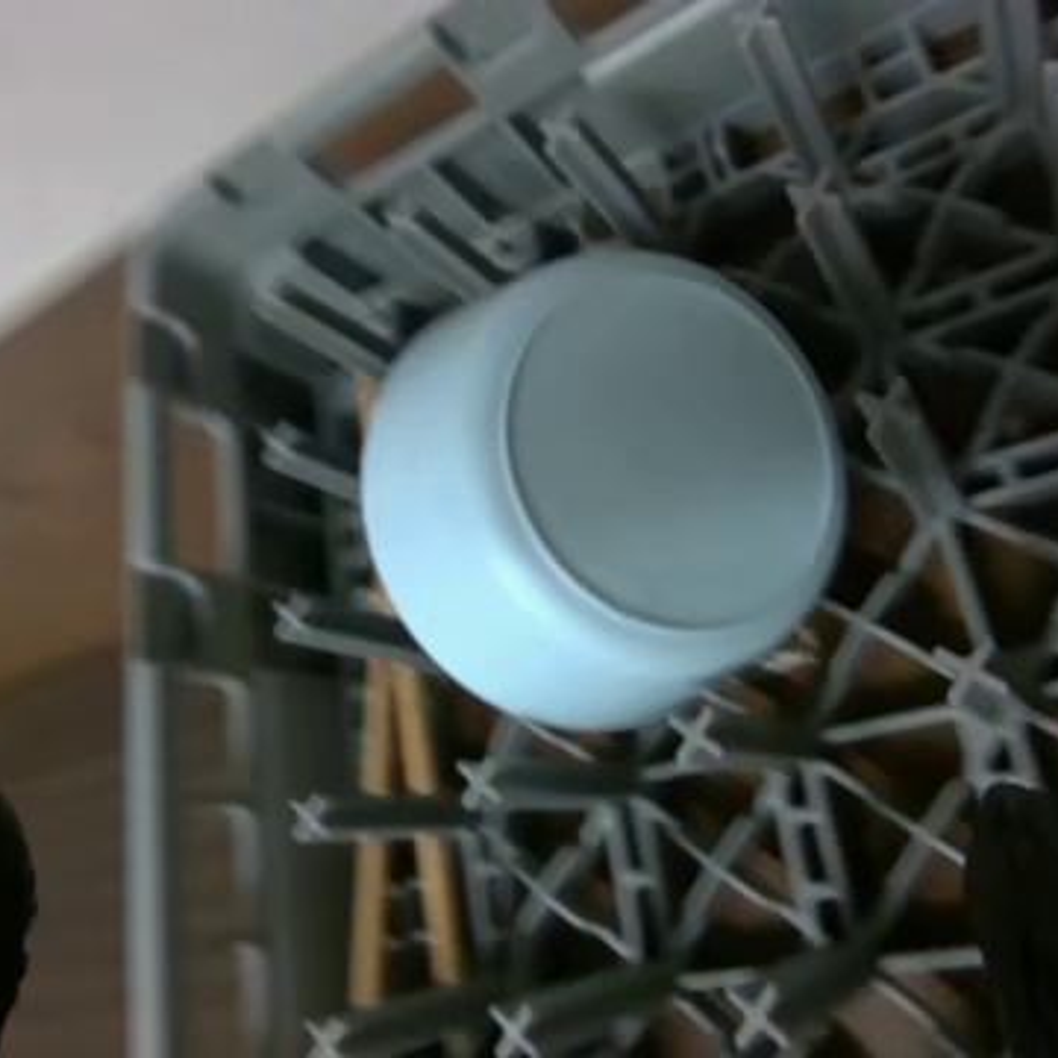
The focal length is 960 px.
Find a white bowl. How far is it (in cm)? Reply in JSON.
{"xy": [606, 459], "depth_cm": 20.1}
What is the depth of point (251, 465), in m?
0.342
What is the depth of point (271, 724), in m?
0.308
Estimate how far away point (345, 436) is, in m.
0.379
